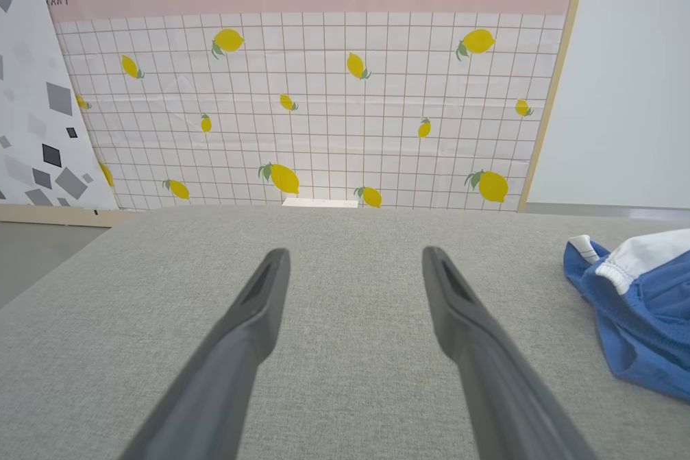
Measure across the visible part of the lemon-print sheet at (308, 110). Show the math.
Actual size ~ 124.1 cm
Opposite edges: (81, 110), (543, 111)
Size in the image = sqrt((543 - 81)**2 + (111 - 110)**2) = 462 px
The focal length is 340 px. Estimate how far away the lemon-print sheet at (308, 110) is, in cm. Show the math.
Depth = focal length * actual size / size in the image = 340 * 124.1 / 462 = 91.3 cm
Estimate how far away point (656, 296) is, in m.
0.239
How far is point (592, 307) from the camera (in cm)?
27.4
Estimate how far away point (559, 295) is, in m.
0.288
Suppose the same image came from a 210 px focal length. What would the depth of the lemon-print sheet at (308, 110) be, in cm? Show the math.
Depth = focal length * actual size / size in the image = 210 * 124.1 / 462 = 56.4 cm
